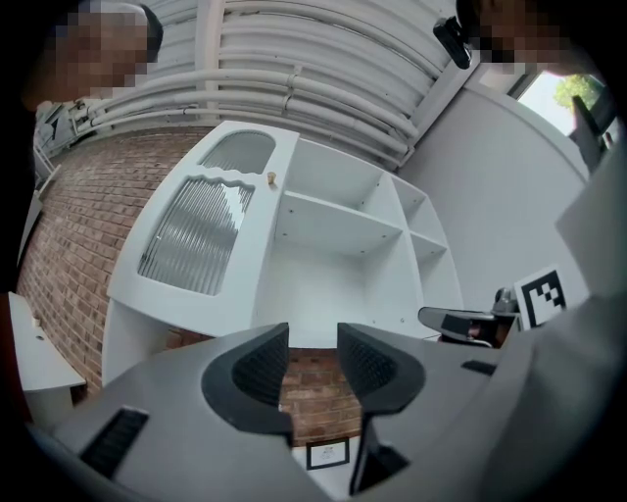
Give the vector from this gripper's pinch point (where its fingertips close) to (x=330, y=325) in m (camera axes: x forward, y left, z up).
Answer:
(0.376, -0.051, -0.207)

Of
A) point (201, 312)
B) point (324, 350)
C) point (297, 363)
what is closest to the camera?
point (201, 312)

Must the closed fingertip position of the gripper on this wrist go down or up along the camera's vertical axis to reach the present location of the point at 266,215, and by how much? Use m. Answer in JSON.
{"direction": "up", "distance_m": 0.125}

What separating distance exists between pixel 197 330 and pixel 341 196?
0.74 m

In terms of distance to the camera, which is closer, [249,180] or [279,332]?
[279,332]

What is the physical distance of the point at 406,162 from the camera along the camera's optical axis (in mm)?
1212

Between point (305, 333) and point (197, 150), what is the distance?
2.144ft

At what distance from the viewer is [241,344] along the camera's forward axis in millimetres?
71

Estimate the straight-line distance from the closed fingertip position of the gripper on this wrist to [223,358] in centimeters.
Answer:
7.5

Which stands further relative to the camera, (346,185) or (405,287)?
(346,185)

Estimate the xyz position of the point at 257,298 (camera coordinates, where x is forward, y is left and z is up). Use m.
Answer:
(0.226, 0.092, -0.078)

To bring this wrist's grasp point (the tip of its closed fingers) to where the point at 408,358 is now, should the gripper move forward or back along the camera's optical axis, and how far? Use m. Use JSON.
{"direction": "back", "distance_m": 0.055}

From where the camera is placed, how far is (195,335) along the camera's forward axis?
388 mm

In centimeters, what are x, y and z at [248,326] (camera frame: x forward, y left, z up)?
(19.6, 9.8, -11.4)

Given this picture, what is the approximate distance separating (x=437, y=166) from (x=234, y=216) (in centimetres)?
142.7

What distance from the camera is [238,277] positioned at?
0.725 feet

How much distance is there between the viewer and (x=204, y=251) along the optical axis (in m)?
0.23

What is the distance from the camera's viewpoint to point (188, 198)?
255 millimetres

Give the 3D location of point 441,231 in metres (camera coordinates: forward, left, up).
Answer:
(0.541, -0.572, 0.086)

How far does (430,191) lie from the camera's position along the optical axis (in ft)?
3.09

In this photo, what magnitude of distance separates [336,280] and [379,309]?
189 millimetres

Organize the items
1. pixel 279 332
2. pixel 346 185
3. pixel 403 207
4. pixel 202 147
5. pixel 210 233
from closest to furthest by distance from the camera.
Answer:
1. pixel 279 332
2. pixel 210 233
3. pixel 202 147
4. pixel 346 185
5. pixel 403 207

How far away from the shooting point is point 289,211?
402 millimetres

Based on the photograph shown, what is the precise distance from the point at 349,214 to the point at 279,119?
1045mm

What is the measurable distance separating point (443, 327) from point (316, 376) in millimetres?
511

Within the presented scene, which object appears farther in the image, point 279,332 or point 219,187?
point 219,187

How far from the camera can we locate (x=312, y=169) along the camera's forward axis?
59.7 cm
